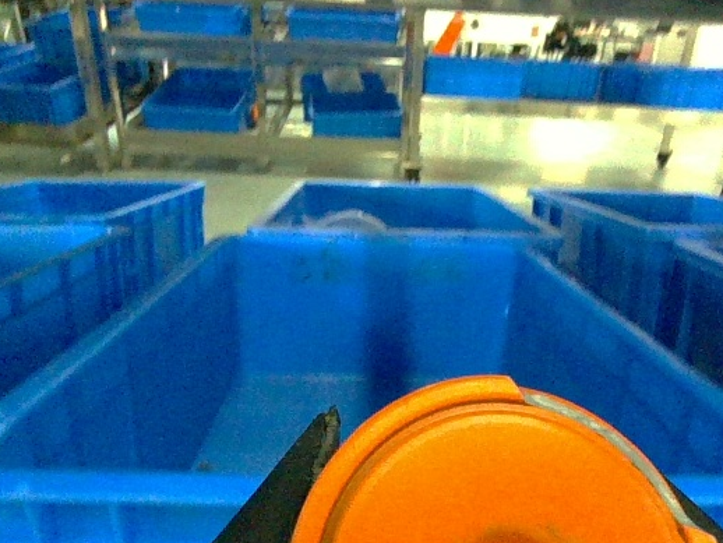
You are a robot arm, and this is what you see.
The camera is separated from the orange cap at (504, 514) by 58 mm.
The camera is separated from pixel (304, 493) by 68 mm.
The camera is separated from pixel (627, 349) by 331 mm.
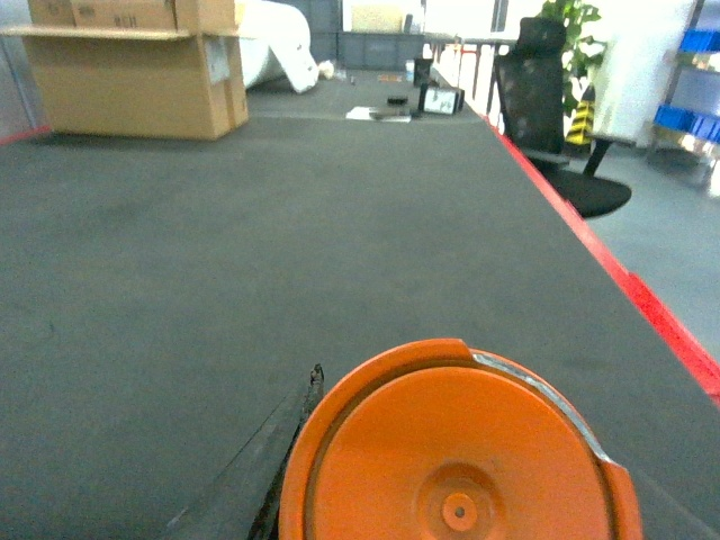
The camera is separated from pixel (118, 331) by 470 mm.
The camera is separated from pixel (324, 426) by 71 mm.
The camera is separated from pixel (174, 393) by 396 mm.
